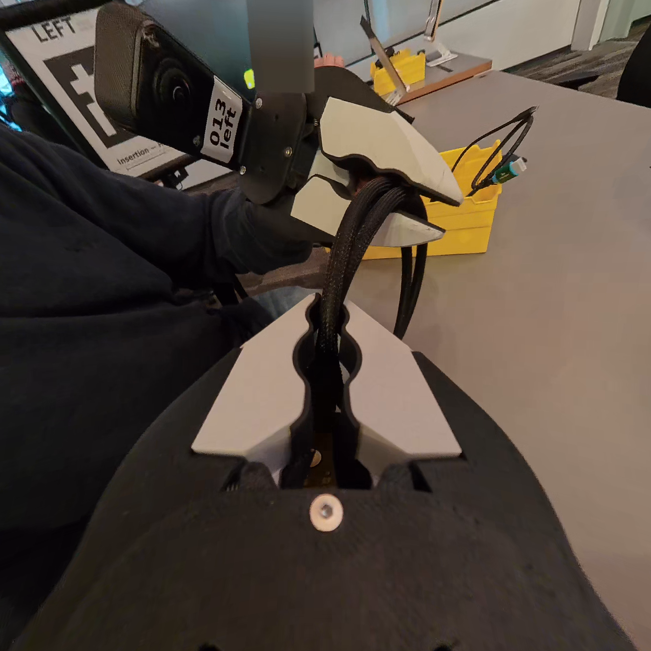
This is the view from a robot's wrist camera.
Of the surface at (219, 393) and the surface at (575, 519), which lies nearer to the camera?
Should be the surface at (219, 393).
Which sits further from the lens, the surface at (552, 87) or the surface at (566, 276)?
Farther: the surface at (552, 87)
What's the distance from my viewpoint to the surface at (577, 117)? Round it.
70 cm, roughly.
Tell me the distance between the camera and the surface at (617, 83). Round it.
Estimated at 246 cm.
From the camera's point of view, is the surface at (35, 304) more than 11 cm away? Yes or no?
Yes
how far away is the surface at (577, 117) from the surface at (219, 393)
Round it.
About 107 cm.
